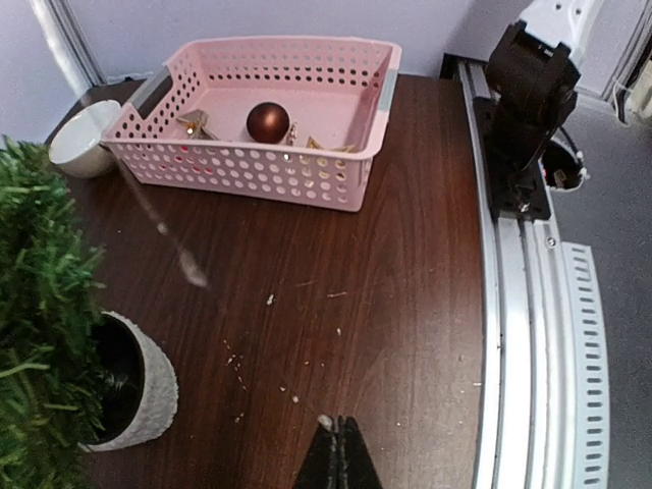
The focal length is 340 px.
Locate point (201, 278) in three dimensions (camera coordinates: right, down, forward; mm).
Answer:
(-123, 22, 300)

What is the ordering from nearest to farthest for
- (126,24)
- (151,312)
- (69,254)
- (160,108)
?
(69,254) → (151,312) → (160,108) → (126,24)

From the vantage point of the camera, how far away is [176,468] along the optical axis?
0.217 metres

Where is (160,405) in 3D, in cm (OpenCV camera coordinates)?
(-12.5, 10.8, 20.7)

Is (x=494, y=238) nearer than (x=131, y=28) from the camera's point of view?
Yes

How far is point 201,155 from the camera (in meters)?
0.289

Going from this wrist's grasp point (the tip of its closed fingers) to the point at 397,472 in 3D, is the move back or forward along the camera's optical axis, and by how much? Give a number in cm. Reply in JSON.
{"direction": "forward", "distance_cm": 12.1}

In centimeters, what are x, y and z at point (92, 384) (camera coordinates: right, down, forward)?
(-13.9, 7.4, 15.4)

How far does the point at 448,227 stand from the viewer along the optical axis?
314mm

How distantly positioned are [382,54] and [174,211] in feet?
0.981

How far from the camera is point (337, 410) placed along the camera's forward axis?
9.46 inches

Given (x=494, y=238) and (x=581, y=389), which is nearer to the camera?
(x=581, y=389)

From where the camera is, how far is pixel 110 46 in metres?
0.500

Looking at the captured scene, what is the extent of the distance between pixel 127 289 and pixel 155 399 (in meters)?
0.143

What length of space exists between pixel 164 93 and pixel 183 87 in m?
0.043

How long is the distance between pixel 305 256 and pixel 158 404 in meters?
0.176

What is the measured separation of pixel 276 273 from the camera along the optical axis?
29.9cm

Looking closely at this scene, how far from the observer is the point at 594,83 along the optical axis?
0.417 metres

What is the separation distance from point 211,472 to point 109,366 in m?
0.112

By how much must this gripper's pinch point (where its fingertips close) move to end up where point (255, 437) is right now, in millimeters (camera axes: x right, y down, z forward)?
(-62, 85, 138)

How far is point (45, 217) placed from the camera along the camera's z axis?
0.108 meters

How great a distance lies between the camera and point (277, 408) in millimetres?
242

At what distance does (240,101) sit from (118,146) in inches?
7.32

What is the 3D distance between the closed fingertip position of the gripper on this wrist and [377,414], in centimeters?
16.1

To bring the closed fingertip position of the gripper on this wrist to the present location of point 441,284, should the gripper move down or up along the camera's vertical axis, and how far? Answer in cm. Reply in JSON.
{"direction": "up", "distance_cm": 2.7}

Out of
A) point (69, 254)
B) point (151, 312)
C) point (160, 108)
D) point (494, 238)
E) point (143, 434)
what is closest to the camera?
point (69, 254)

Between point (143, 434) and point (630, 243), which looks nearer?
point (143, 434)
